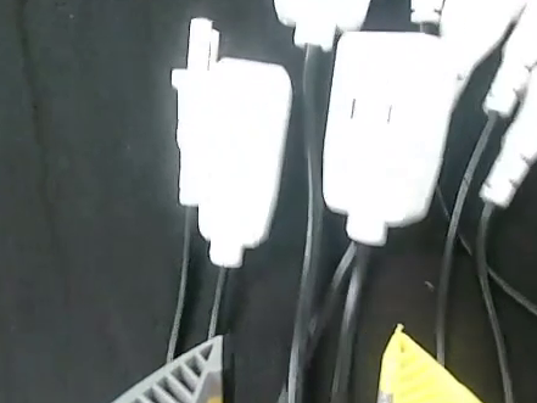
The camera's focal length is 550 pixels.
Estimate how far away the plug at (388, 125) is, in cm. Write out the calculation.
Real size ≈ 5.9 cm
Edges: (372, 245), (401, 32)
Size in pixels = √((401 − 372)² + (245 − 32)²) = 215 px
Distance = focal length × real size / size in pixels = 550 × 5.9 / 215 = 15.1 cm
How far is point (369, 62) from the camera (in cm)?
15.2
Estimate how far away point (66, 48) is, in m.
0.178
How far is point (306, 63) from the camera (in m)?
0.171
